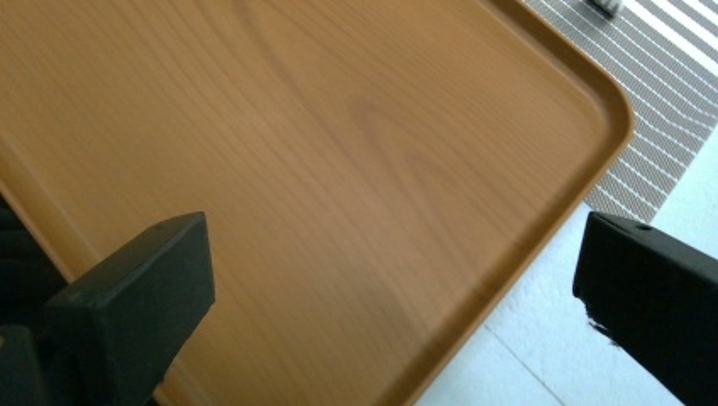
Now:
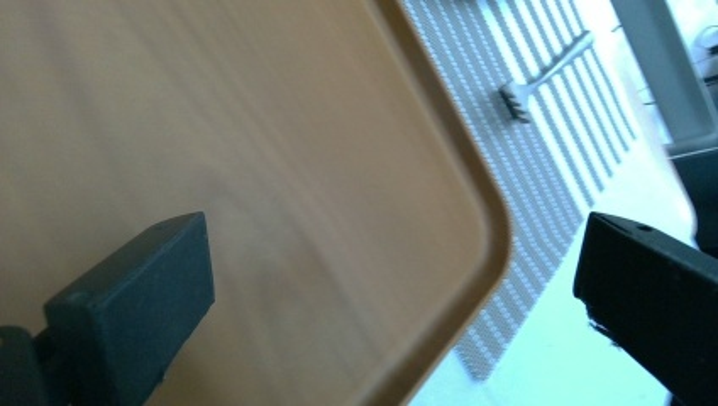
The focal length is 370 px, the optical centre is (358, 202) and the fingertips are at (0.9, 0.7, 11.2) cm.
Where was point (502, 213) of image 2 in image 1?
[617, 96]
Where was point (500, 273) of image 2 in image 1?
[622, 140]
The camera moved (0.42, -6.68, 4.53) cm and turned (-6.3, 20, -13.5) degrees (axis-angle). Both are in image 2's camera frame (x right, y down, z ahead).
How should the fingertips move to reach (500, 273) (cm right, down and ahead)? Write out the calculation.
In image 1: (622, 140)
Lens distortion: small
Corrected for the turn = (622, 140) rotated by (6.3, -20, 13.5) degrees = (474, 152)
Shift in y = 152 − 273 = -121 px
Pixels from centre = 152 − 202 = -50 px
Depth = (focal length × move down − pixels from centre × move ahead) ÷ shift = (370 × (-6.68) − (-50) × 4.53) ÷ (-121) = (-2471.6 − (-226.5)) ÷ (-121) = -2245.1 ÷ (-121) = 18.6 cm
Right of the camera = (x − centre x) × depth ÷ focal length = (500 − 358) × 18.6 ÷ 370 = 7.1 cm
Down from the camera = (y − centre y) × depth ÷ focal length = (273 − 202) × 18.6 ÷ 370 = 3.6 cm
From the fingertips = (right, down, depth) − fingertips = (7.1, 3.6, 18.6) − (0.9, 0.7, 11.2) = (6.2, 2.9, 7.4) cm
Between the fingers? no
